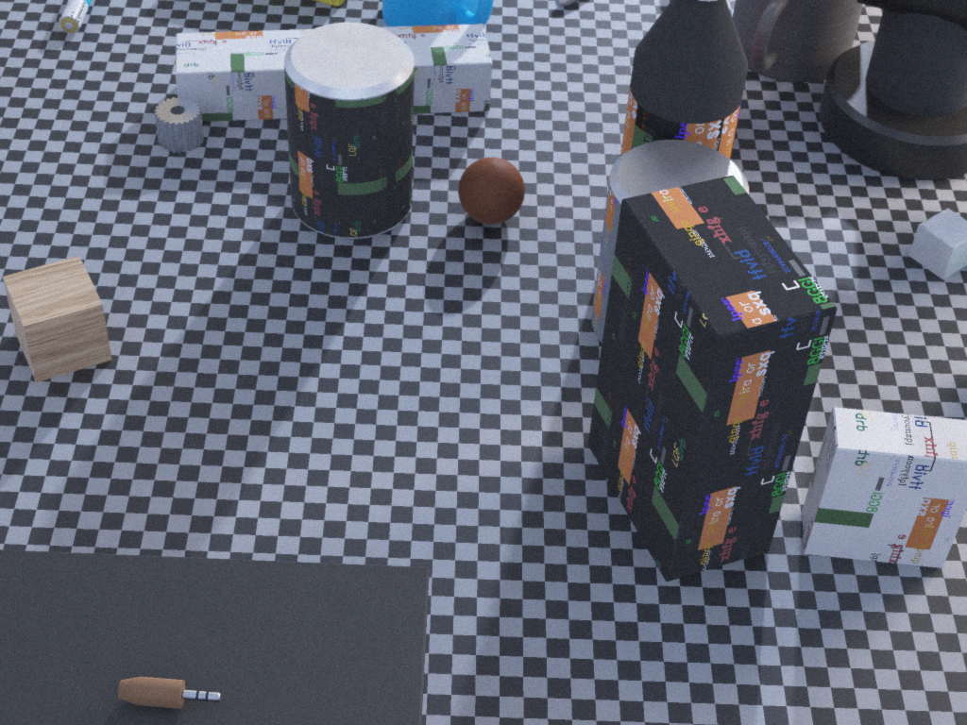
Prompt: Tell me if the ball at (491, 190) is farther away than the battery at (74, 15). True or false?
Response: False

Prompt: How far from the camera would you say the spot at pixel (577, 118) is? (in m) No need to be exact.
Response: 1.05 m

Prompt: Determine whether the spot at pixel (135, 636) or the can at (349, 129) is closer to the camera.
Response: The spot at pixel (135, 636)

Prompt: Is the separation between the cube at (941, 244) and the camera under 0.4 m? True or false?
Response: False

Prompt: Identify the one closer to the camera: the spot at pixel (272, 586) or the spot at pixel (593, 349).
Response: The spot at pixel (272, 586)

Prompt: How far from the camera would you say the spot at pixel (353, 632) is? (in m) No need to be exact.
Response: 0.61 m

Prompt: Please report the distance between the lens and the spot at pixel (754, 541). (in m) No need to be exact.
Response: 0.78 m

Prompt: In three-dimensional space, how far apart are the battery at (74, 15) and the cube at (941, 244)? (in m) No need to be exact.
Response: 0.60 m

